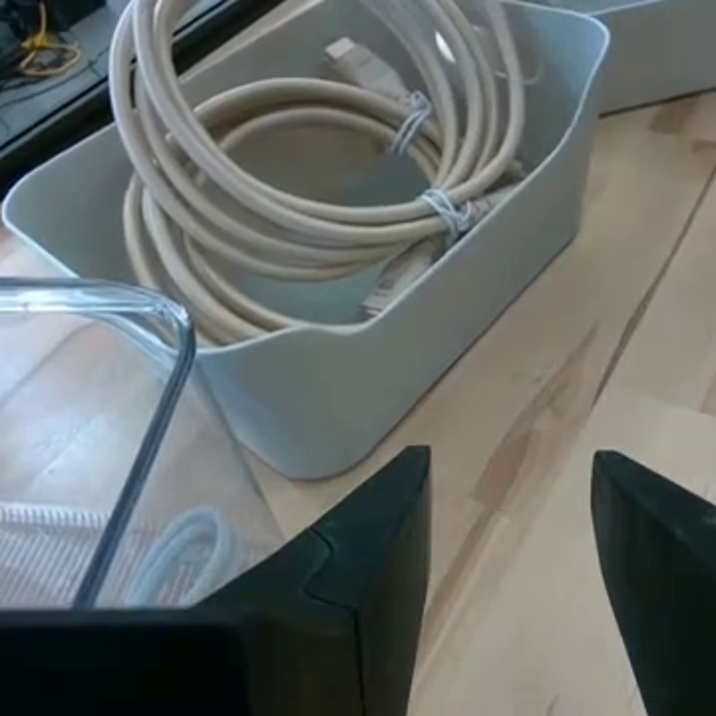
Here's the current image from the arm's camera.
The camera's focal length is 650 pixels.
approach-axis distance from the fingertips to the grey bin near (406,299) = 0.095 meters
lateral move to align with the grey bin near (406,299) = left by 0.025 meters
